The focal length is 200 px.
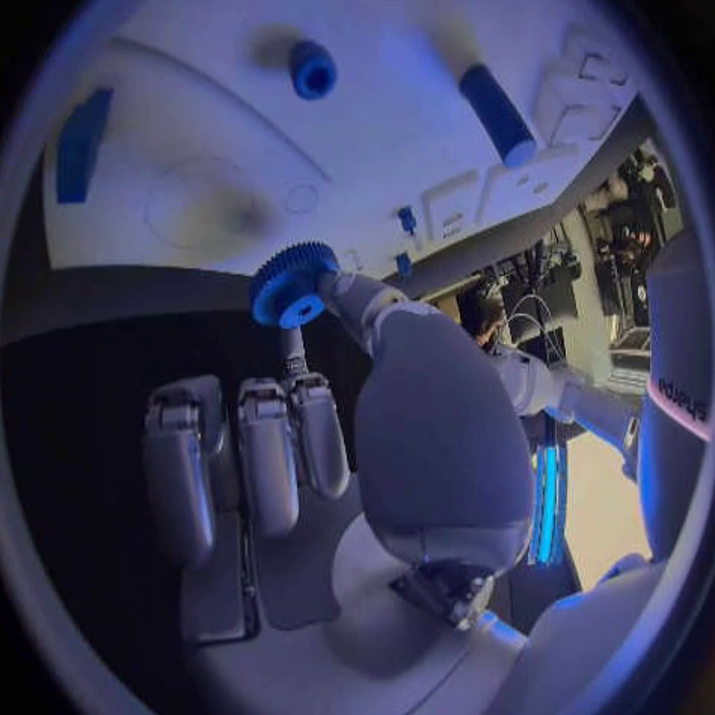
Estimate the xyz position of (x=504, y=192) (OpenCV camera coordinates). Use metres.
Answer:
(0.155, -0.139, 0.154)

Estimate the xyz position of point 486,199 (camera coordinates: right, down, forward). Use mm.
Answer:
(136, -132, 164)

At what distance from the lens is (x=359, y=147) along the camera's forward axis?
8.6cm

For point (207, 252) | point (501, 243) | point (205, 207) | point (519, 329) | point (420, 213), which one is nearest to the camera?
point (205, 207)

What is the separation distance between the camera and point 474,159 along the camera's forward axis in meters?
0.115

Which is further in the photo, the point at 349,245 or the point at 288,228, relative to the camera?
the point at 349,245

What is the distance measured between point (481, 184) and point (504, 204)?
71 mm

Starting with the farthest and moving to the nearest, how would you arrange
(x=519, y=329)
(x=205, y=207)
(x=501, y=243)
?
(x=519, y=329) > (x=501, y=243) > (x=205, y=207)

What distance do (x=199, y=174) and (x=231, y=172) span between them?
1.6 centimetres

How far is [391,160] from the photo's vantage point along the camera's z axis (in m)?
0.104

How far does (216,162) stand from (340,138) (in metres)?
0.060

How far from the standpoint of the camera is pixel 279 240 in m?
0.146

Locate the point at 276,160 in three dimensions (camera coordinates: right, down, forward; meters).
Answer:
(-0.040, -0.081, 0.080)

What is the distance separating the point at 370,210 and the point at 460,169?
0.082m

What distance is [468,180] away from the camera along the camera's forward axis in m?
0.134

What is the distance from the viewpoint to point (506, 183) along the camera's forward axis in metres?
0.137

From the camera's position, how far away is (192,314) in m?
0.191

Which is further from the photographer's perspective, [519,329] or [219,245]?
[519,329]

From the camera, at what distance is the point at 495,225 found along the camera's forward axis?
259 mm

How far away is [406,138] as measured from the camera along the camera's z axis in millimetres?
89

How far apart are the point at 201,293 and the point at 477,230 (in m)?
0.356

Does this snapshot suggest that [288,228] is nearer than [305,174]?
No

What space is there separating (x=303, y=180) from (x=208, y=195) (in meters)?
0.055
